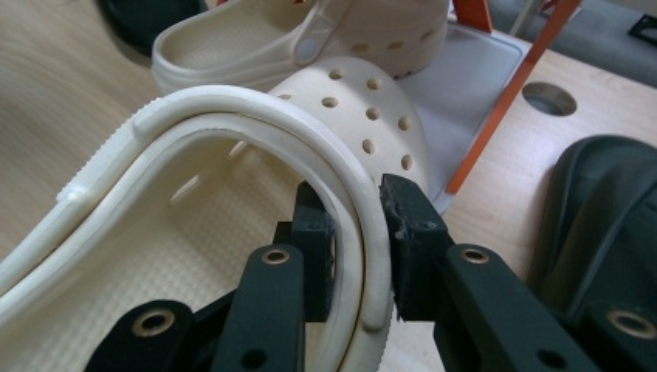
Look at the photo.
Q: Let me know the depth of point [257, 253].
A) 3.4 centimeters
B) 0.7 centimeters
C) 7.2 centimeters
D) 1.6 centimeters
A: C) 7.2 centimeters
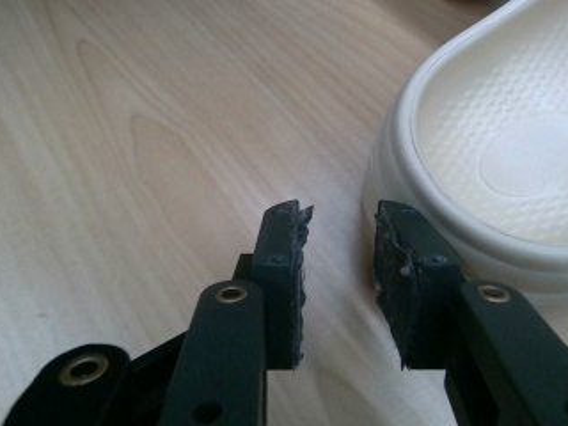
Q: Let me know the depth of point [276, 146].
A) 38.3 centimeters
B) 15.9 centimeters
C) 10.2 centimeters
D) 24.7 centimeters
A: B) 15.9 centimeters
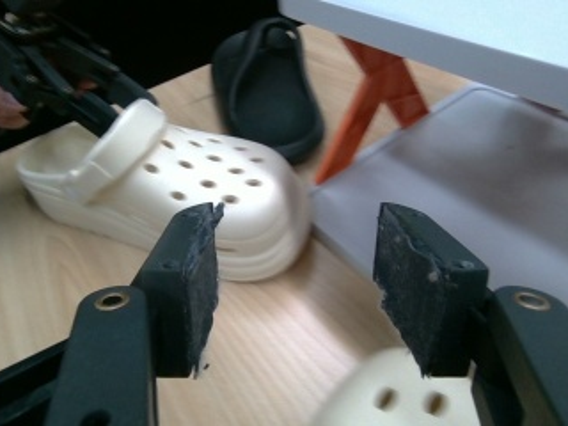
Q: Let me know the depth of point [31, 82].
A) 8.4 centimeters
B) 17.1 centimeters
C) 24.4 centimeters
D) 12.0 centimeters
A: C) 24.4 centimeters
